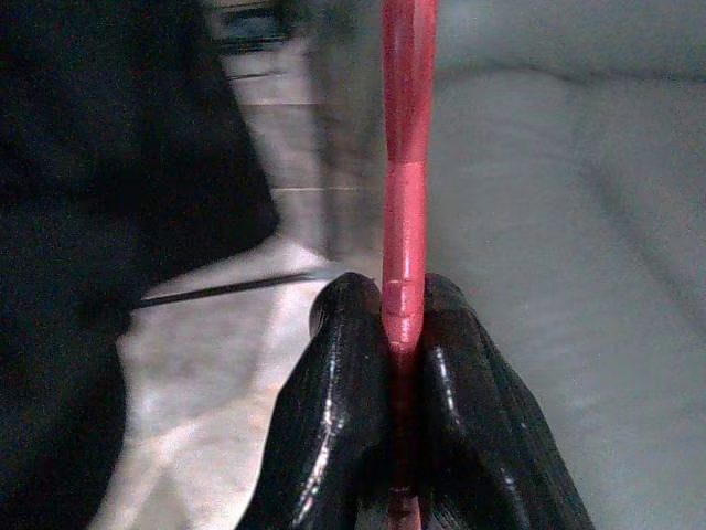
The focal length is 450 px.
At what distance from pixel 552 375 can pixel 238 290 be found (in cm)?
62.9

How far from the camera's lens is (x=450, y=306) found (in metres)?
0.075

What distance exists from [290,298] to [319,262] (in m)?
0.096

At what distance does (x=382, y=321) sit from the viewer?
73mm

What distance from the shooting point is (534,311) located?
0.403 meters

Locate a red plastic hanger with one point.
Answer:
(407,166)

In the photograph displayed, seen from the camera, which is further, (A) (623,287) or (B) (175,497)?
(B) (175,497)

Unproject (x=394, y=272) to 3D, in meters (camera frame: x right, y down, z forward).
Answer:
(0.006, 0.002, 0.071)

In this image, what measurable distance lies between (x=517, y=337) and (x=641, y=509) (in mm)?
147

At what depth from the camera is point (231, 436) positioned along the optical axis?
28.02 inches

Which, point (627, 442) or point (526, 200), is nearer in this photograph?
point (627, 442)

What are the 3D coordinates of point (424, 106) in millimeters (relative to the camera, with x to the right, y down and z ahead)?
(11, -25, 71)

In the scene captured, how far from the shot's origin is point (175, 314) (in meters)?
0.837

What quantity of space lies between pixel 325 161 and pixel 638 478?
0.869 m

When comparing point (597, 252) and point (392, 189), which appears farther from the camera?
point (597, 252)

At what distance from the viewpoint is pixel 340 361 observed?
0.063 metres

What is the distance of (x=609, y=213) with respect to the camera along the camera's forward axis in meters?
0.478

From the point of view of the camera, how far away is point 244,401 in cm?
74.8
